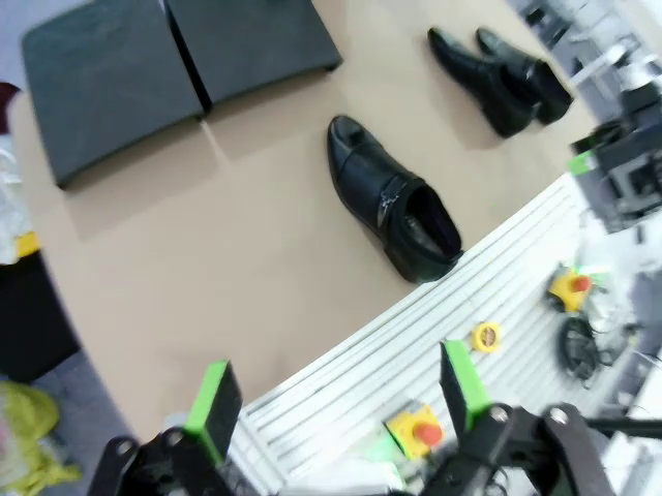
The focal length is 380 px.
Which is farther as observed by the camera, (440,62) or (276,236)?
(440,62)

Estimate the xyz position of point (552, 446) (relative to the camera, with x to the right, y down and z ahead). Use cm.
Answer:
(6.2, 5.5, 8.4)

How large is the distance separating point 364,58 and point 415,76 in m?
0.101

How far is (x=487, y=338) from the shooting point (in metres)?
0.695

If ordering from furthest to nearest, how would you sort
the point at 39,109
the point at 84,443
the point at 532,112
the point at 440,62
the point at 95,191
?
1. the point at 84,443
2. the point at 440,62
3. the point at 532,112
4. the point at 95,191
5. the point at 39,109

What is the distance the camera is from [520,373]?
0.722 meters

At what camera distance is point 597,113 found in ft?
7.500

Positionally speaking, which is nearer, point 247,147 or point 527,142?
point 247,147

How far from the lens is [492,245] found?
0.767 metres

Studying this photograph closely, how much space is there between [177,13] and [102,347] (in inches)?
18.09

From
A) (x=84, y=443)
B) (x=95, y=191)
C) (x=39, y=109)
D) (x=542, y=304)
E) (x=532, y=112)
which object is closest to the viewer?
(x=39, y=109)

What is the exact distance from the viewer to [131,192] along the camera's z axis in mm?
452

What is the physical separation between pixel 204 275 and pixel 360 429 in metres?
0.378

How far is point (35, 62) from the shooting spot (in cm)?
34.1

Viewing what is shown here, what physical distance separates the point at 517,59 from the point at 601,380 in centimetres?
82.6

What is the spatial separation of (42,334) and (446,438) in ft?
3.172

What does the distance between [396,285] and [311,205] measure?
6.51 inches

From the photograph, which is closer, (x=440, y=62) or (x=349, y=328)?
(x=349, y=328)

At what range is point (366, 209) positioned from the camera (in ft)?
1.614

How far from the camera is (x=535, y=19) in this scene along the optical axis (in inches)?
78.48

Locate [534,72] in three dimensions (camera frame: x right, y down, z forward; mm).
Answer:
(421, -380, 644)

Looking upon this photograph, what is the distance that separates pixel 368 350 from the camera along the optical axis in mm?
644

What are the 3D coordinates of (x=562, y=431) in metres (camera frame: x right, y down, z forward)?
(0.065, 0.050, 0.084)
